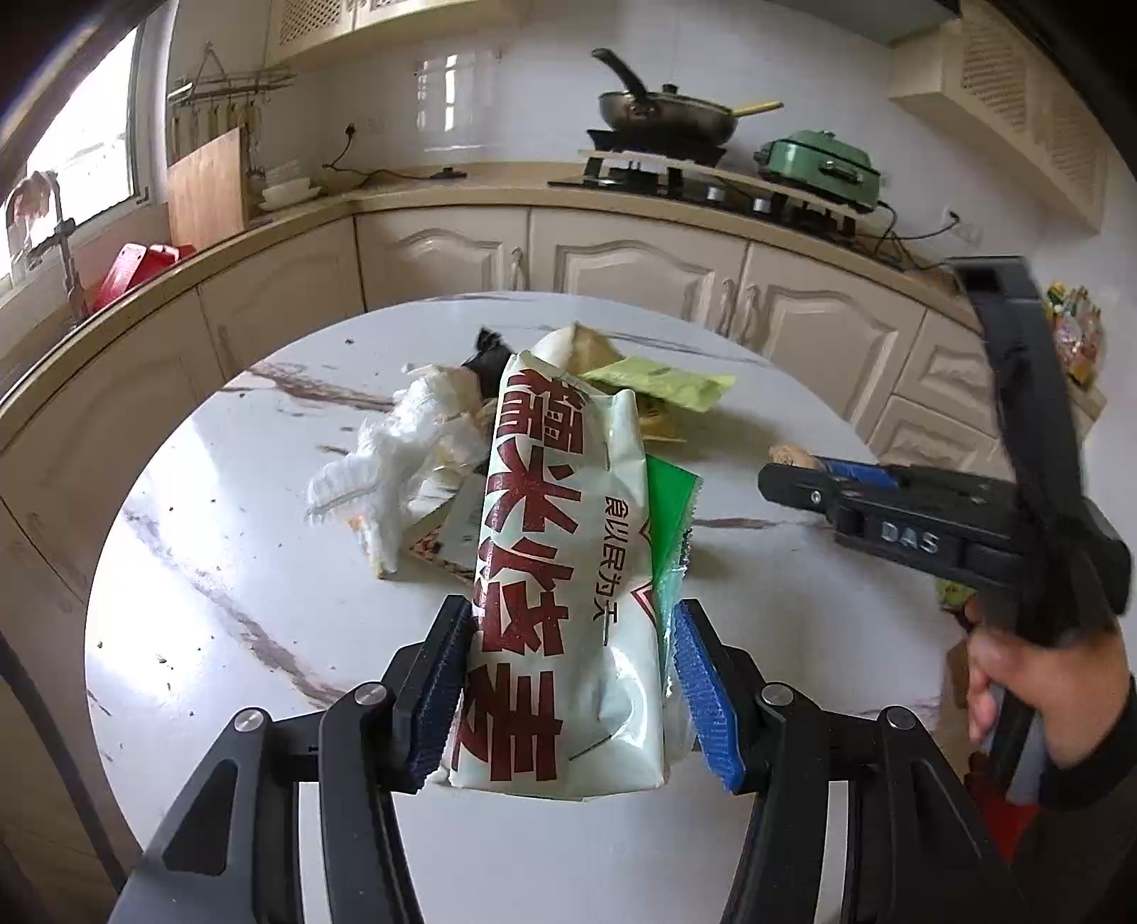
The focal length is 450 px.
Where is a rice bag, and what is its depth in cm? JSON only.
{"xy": [558, 713], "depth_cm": 10.8}
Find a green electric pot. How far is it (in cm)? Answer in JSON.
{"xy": [815, 161], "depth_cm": 56.4}
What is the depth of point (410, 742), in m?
0.070
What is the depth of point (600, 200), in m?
0.661
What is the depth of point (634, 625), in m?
0.124
